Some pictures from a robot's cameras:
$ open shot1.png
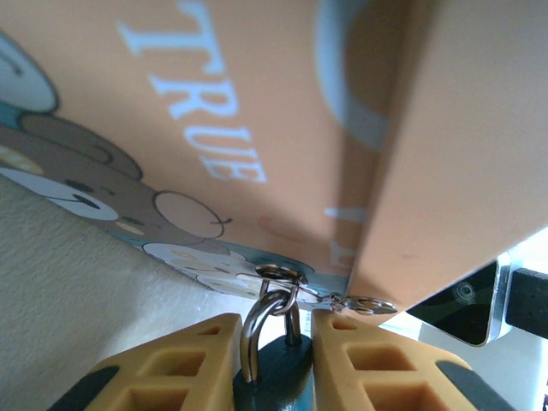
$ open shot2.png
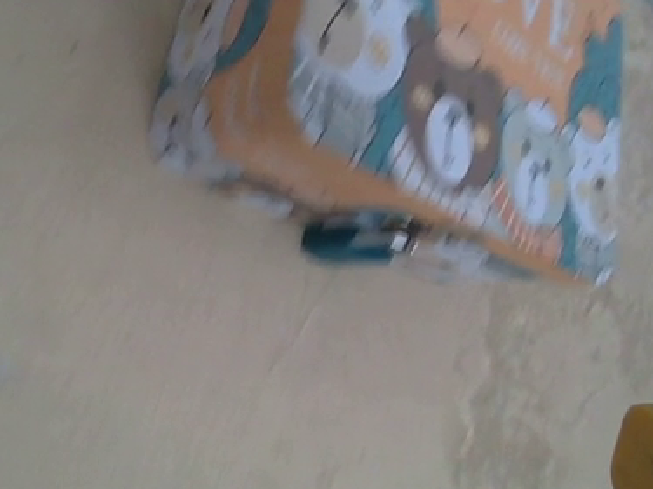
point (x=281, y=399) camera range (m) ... 0.25
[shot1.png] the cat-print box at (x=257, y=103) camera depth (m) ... 0.03
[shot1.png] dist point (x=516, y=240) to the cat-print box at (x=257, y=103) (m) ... 0.04
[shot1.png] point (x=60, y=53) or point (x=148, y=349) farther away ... point (x=148, y=349)
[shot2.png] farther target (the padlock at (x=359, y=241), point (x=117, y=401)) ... padlock at (x=359, y=241)
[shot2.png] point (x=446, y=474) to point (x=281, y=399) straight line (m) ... 0.10
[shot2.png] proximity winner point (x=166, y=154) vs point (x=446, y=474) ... point (x=166, y=154)
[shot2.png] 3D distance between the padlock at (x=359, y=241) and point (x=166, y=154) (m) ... 0.07
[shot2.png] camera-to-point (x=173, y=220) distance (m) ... 0.22
